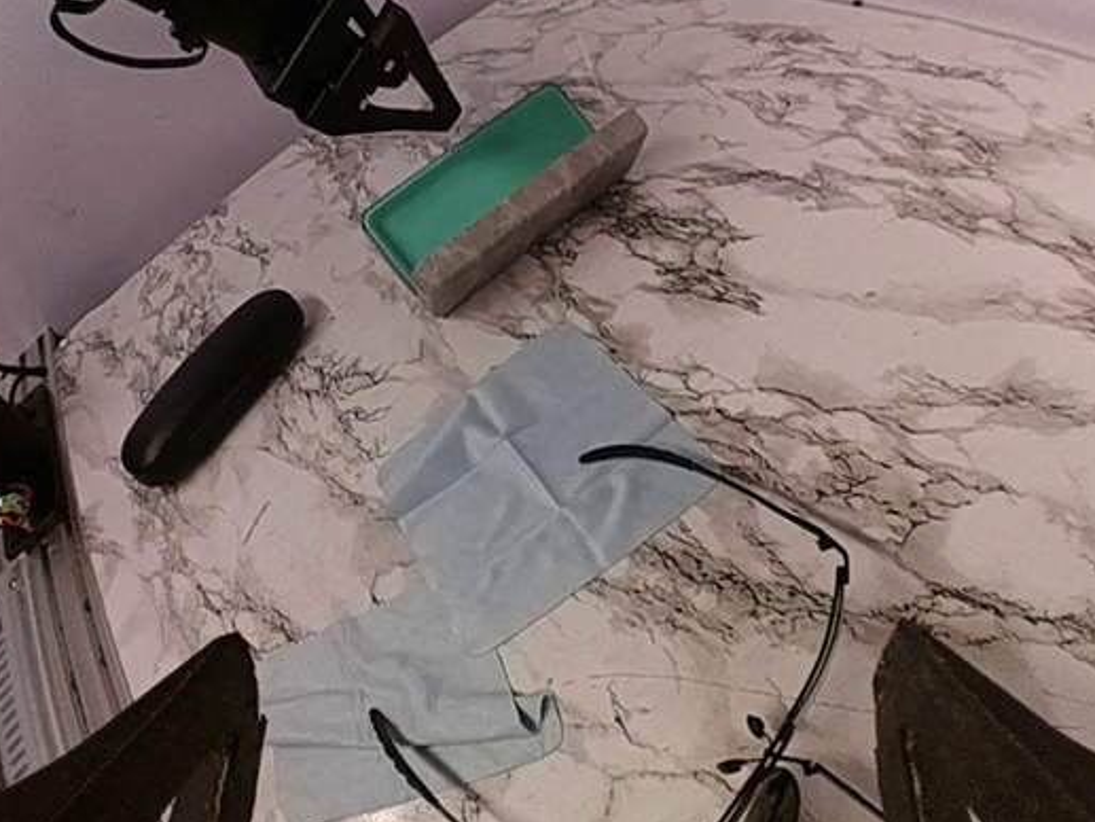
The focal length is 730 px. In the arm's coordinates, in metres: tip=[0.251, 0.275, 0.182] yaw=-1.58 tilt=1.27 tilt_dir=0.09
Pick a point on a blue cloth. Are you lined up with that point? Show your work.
Blue cloth: pixel (509, 524)
Spot straight below the gripper: (723, 809)
Gap right in the image ≈ -0.082 m
Gap up in the image ≈ 0.134 m
Image right, in the arm's axes = (cos(yaw), sin(yaw)) = (cos(-1.58), sin(-1.58)) = (-0.009, -1.000)
Image up, in the arm's axes = (-sin(yaw), cos(yaw)) = (1.000, -0.009)
Move = gap right · image right + gap up · image up = -0.082 · (-0.009, -1.000) + 0.134 · (1.000, -0.009) = (0.135, 0.081) m
New position = tip + move = (0.251, 0.275) + (0.135, 0.081) = (0.386, 0.356) m
Length of the move = √(0.135² + 0.081²) = 0.157 m
Lined up (within 0.02 m)? 0.157 ≥ 0.02, so no
